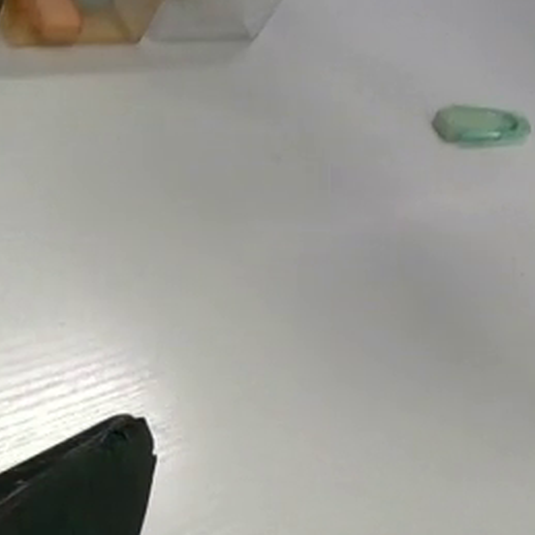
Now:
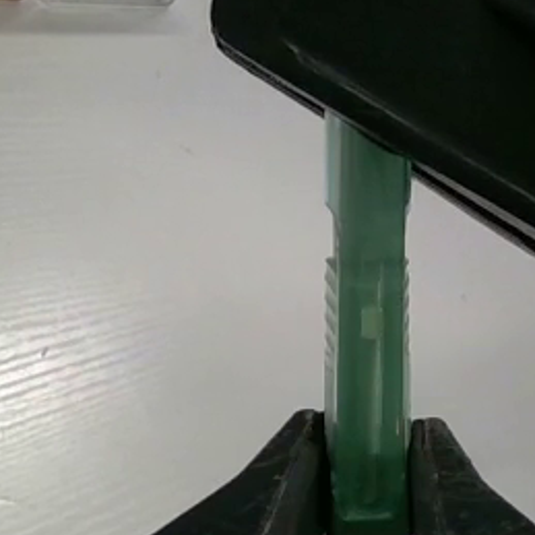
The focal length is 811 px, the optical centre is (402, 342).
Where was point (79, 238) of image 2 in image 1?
[196, 230]
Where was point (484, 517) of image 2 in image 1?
on the gripper
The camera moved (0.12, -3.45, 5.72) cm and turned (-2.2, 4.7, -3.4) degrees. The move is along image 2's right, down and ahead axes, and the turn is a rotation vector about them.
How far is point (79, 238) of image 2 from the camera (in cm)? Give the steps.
Match in image 1: (196, 230)
Lens distortion: small
Without the rotation = (196, 230) rotated by (2.2, -4.7, 3.4) degrees = (130, 180)
Parallax in y = 180 - 238 = -58 px
Pixels from centre = 180 - 342 = -162 px
Depth = (focal length · move down - pixels from centre · move ahead) / parallax = (811 · (-3.45) - (-162) · 5.72) / (-58) = (-2797.95 - (-926.64)) / (-58) = -1871.31 / (-58) = 32.3 cm
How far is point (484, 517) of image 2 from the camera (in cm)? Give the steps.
Match in image 1: it moves with the camera, so can't triangulate
Estimated depth ≈ 9.4 cm
